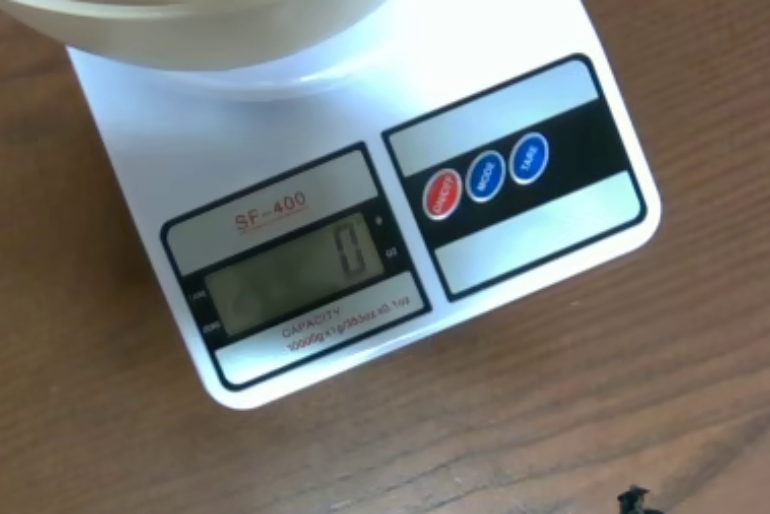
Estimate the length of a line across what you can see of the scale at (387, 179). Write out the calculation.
Real span ≈ 15.0 cm
Edge pixels: (140, 237), (604, 56)
Span in pixels = sqrt((604 - 140)^2 + (237 - 56)^2) = 498 px
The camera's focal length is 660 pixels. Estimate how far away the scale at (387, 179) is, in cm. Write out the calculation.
Depth = focal length * real span / span in pixels = 660 * 15.0 / 498 = 19.9 cm
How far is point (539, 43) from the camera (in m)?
0.198
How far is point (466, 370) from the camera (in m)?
0.213
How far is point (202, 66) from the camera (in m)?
0.152
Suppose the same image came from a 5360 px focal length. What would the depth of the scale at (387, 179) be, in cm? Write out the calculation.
Depth = focal length * real span / span in pixels = 5360 * 15.0 / 498 = 161.4 cm
